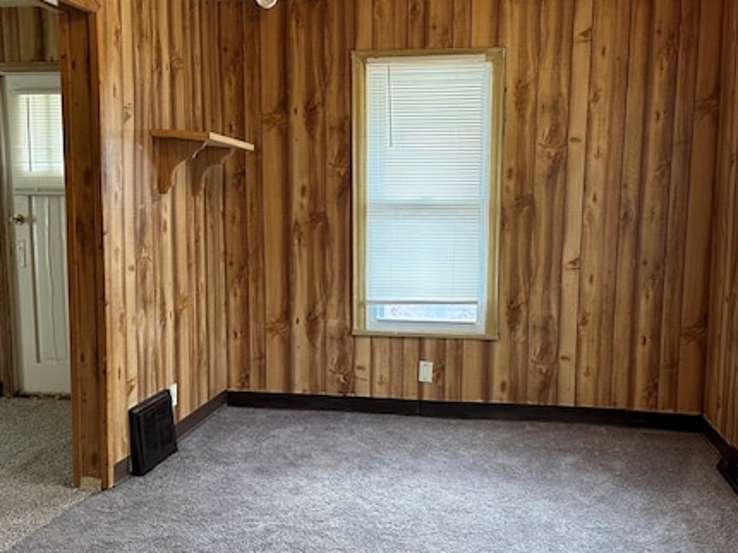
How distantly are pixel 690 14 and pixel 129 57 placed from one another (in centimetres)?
286

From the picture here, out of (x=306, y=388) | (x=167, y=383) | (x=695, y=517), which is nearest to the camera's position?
(x=695, y=517)

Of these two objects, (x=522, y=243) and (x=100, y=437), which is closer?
(x=100, y=437)

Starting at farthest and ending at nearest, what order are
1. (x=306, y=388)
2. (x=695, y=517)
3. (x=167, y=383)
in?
(x=306, y=388)
(x=167, y=383)
(x=695, y=517)

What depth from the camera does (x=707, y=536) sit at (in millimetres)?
2531

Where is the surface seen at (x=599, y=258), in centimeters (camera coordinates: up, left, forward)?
(10, -131, 389)

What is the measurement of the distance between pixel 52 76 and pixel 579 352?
12.0 feet

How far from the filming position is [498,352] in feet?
13.3

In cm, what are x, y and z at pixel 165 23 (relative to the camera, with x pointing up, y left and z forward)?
(126, 100, 362)

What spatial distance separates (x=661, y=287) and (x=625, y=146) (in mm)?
812

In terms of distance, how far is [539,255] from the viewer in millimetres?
3967

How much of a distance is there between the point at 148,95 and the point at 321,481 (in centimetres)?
200

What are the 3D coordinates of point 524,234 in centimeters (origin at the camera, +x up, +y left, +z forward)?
(24, -89, 398)

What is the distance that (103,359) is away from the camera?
3.12 m

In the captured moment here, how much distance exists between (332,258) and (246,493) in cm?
163

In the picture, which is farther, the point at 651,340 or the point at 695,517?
the point at 651,340

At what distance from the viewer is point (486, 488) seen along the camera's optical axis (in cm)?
308

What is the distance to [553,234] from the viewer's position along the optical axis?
155 inches

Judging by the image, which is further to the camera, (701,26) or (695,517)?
(701,26)

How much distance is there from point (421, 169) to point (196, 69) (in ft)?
4.45

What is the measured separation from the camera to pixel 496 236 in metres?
4.00

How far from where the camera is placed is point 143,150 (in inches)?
134

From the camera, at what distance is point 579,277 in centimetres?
393
